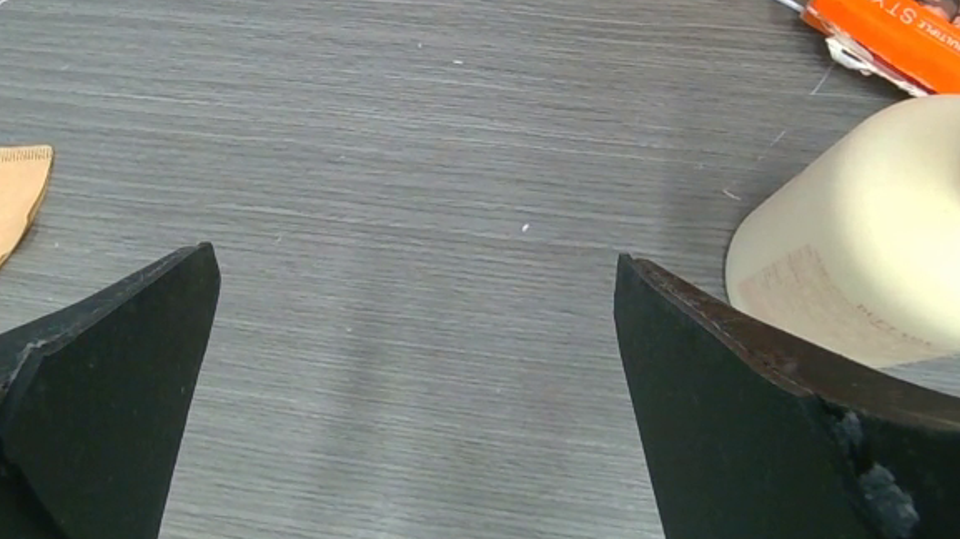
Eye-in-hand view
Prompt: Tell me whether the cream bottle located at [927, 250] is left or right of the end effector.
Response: Right.

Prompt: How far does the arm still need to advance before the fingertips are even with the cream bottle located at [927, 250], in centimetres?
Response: 3.3 cm.

